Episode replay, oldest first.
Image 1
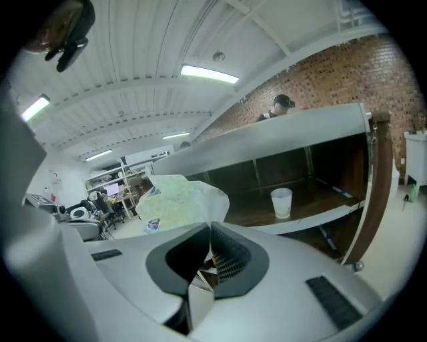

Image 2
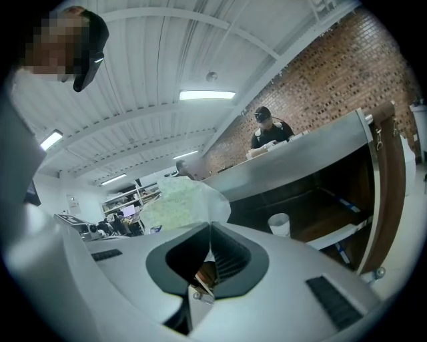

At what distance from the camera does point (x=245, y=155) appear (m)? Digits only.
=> 2.624
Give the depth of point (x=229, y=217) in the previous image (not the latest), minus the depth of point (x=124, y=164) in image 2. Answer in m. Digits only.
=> -2.223
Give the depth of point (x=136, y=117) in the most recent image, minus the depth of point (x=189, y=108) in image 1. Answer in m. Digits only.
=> -1.103
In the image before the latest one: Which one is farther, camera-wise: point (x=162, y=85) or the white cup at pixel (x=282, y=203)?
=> point (x=162, y=85)
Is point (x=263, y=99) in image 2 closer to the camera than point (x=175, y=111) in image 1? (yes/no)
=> yes
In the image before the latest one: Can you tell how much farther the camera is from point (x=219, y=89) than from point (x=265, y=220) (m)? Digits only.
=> 1.536
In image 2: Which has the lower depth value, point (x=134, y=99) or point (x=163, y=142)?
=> point (x=134, y=99)
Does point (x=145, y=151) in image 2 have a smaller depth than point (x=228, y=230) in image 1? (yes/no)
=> no
